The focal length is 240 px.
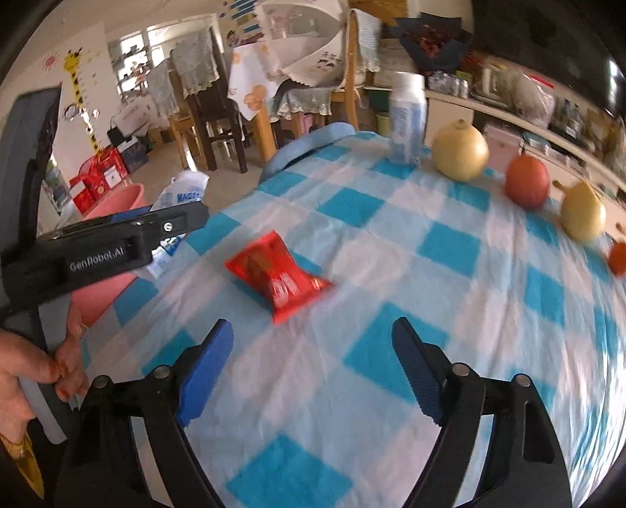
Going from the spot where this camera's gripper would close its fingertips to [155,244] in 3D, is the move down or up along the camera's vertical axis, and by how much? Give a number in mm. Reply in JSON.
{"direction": "up", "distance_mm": 45}

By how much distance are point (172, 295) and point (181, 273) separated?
0.026 meters

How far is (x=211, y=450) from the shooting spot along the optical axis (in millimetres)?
104

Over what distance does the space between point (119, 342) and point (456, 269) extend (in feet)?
1.017

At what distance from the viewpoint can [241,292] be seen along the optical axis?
0.189 meters

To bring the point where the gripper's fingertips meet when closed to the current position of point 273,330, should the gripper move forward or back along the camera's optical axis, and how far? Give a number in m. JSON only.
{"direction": "forward", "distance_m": 0.034}

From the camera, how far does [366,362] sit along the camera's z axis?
0.140 metres

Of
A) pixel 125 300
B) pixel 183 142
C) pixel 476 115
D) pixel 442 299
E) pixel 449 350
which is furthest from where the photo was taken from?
pixel 183 142

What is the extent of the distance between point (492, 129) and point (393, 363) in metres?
1.255

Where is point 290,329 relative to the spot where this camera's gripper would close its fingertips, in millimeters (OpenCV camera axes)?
(-18, 13, 33)

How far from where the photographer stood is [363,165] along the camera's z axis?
1.043 ft

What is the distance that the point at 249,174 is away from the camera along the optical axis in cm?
135.3

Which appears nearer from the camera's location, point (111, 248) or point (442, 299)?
point (111, 248)

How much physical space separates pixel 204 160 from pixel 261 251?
76.15 inches

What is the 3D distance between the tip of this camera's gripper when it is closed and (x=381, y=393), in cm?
5.9

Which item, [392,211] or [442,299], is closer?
[442,299]

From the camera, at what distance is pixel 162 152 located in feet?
7.923

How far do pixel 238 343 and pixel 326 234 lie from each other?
0.408ft

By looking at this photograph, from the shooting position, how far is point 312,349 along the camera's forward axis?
0.494ft

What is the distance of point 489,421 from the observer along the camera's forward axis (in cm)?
9.4

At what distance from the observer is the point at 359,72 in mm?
1014

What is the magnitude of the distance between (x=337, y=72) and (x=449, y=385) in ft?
4.624

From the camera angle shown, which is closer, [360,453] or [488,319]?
[360,453]

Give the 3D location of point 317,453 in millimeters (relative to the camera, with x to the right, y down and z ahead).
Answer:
(1, 110, 103)

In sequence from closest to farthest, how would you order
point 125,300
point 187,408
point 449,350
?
point 187,408
point 449,350
point 125,300

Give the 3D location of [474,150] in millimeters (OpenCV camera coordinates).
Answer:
(199, -135, 230)

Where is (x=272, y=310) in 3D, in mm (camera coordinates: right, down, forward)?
(-29, 35, 160)
